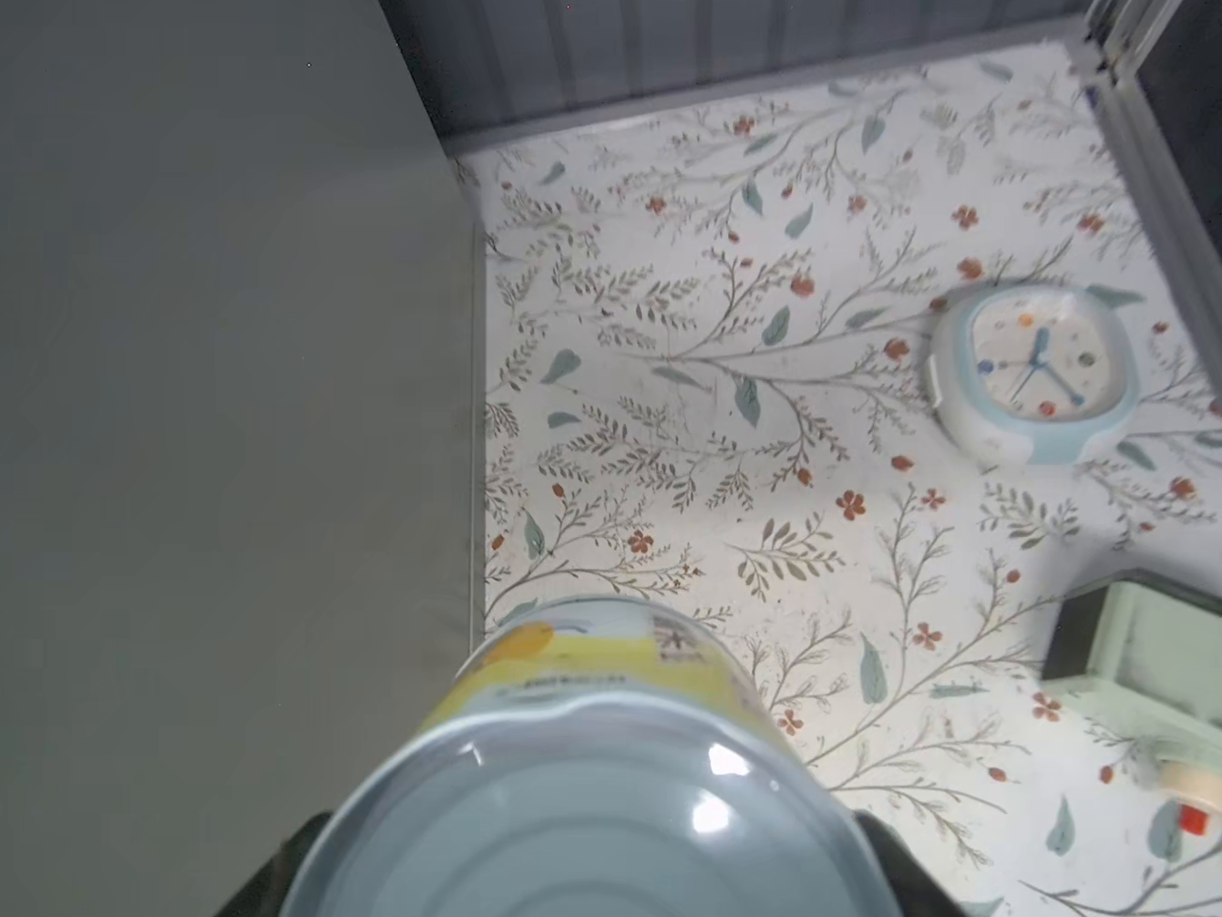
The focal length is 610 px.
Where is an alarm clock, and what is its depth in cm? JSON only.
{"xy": [1030, 361], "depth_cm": 34.9}
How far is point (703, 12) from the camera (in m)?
0.470
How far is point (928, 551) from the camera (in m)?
0.352
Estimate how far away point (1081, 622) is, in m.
0.298
